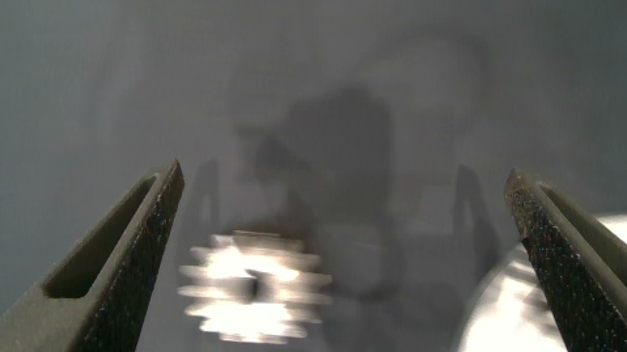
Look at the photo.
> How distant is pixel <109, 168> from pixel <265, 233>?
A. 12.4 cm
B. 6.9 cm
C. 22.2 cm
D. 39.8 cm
B
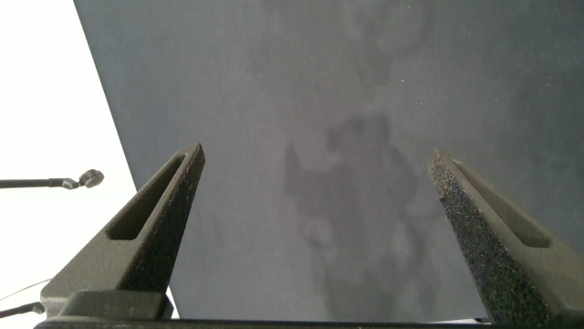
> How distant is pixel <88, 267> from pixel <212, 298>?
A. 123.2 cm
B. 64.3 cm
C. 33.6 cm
C
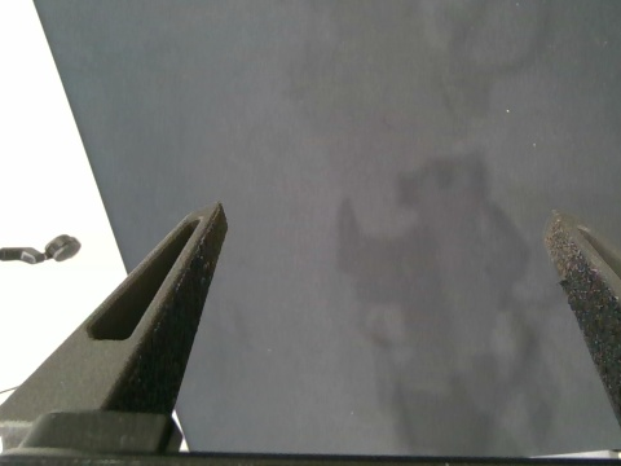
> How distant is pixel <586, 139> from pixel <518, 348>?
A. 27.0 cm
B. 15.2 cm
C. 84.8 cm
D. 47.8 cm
B
